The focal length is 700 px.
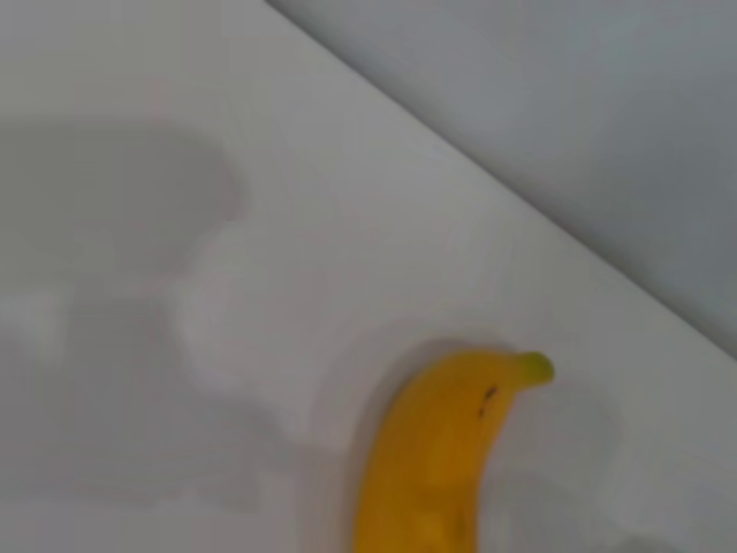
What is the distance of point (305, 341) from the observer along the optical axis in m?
0.25

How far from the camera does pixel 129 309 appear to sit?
0.22 m

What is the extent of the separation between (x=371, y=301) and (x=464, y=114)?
10.3 cm

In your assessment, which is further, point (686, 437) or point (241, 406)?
point (686, 437)

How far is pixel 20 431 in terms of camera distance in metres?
0.19

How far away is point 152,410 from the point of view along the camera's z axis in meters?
0.21

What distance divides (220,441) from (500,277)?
145 mm

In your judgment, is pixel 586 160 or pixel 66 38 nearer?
pixel 66 38

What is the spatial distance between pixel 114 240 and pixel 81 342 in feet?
0.11

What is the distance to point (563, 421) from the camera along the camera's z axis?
30.6 cm

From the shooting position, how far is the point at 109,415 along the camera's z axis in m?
0.21

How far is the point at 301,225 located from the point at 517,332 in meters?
0.11

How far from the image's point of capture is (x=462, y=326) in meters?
0.29

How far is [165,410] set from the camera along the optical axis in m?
0.22

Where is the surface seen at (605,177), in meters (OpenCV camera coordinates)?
(0.111, -0.046, 0.321)

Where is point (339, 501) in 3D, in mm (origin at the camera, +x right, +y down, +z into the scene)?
(-7, 76, 240)

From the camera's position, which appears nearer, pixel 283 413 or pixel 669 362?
pixel 283 413

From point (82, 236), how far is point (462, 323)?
0.15 m

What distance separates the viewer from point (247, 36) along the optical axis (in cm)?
26.7

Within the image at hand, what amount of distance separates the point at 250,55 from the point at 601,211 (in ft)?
0.59

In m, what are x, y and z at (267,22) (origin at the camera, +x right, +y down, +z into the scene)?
(-0.036, -0.100, 0.274)
